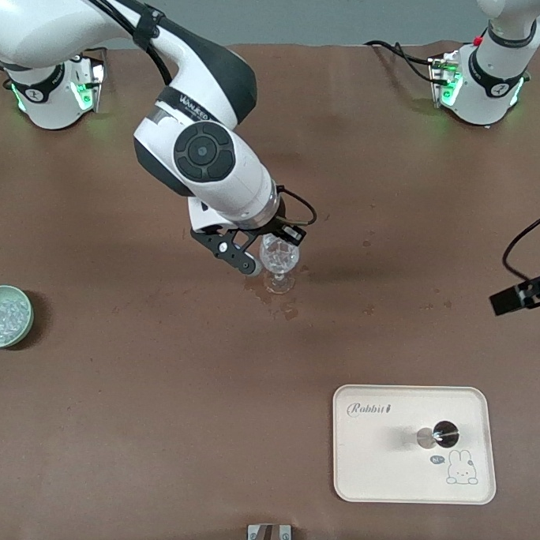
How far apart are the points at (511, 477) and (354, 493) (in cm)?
30.2
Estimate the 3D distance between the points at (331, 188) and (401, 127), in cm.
24.8
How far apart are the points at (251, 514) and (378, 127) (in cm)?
92.6
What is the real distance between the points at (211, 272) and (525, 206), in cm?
73.7
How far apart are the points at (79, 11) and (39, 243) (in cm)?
69.8
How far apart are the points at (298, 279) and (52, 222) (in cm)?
58.8
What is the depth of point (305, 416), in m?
1.043
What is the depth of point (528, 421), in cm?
102.8
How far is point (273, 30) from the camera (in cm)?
247.6
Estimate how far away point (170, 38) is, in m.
0.619
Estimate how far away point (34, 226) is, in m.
1.208
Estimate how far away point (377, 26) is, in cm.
245.5
